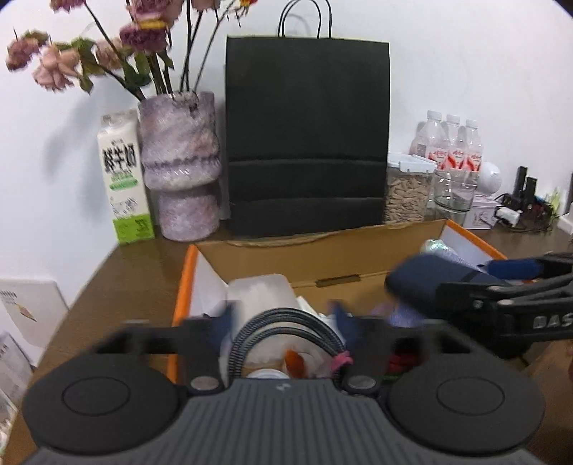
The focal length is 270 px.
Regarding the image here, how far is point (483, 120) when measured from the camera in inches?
19.29

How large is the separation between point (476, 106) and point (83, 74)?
2.620 ft

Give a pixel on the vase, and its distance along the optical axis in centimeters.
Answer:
[178,165], 36.5 centimeters

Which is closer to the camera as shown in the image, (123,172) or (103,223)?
(123,172)

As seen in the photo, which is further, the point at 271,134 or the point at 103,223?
the point at 103,223

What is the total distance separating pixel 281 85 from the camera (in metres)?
0.346

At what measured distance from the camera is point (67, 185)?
46.1cm

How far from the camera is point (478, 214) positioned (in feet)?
1.470

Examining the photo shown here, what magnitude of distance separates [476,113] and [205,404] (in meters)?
0.746

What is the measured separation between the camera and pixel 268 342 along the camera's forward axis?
7.52 inches

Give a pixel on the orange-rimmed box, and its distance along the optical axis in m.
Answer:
[186, 279], 0.211 m

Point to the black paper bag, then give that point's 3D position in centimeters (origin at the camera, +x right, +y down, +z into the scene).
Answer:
(307, 136), at (3.6, -15.7, 38.3)

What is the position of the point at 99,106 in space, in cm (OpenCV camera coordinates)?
(-38.1, -27.5, 40.3)

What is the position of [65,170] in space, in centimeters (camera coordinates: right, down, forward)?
(-50.2, -16.0, 44.5)

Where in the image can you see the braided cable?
(286, 313)

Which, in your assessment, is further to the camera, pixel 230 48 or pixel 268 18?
pixel 268 18

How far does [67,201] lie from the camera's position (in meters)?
0.477

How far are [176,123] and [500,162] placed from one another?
79.7 cm

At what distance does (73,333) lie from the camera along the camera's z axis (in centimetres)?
23.1

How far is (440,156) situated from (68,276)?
3.182 ft

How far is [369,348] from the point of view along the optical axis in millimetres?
77
